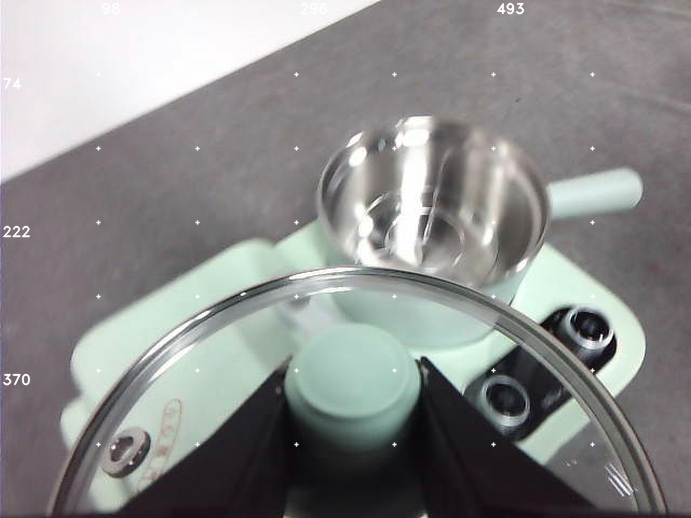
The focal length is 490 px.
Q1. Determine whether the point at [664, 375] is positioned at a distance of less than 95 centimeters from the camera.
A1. yes

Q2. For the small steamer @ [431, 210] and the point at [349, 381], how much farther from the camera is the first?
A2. 30.4 centimeters

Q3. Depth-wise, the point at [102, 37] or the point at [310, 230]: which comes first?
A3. the point at [310, 230]

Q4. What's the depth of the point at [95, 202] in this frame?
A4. 53.1 centimeters

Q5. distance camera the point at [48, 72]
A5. 51.6 centimeters

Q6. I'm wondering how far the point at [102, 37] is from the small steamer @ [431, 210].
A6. 40.8 centimeters

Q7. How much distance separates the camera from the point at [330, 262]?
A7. 34.6 centimeters

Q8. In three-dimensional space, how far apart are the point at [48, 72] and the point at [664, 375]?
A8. 65.4 centimeters

